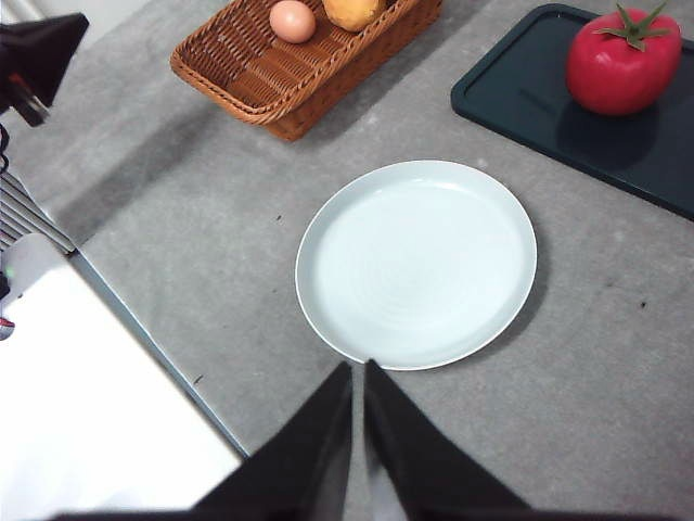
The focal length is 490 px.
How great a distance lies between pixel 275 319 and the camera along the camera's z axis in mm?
400

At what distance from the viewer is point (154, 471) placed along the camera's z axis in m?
0.361

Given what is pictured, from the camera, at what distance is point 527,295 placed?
13.17 inches

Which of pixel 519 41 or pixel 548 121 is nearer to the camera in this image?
pixel 548 121

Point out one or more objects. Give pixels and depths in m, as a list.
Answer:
- plate (416, 263): 0.387 m
- tray (542, 110): 0.430 m
- white block (99, 423): 0.393 m
- tomato (622, 64): 0.356 m

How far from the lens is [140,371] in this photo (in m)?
0.409

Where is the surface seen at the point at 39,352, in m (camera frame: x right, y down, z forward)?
(-0.288, 0.085, 0.447)

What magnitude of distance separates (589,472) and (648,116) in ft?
0.927

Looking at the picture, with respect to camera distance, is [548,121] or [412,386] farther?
[548,121]

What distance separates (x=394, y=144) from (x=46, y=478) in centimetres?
40.2

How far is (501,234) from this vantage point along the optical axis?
378mm

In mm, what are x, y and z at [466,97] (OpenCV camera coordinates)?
(105, -153, 462)

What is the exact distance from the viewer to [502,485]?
0.233 ft

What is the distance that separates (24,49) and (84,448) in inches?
12.53

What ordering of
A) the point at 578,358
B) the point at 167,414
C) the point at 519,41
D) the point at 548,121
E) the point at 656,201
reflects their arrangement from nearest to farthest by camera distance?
1. the point at 578,358
2. the point at 656,201
3. the point at 167,414
4. the point at 548,121
5. the point at 519,41

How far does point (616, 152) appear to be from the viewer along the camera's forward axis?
1.271ft

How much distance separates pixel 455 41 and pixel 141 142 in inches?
14.52

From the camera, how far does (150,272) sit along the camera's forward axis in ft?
1.519
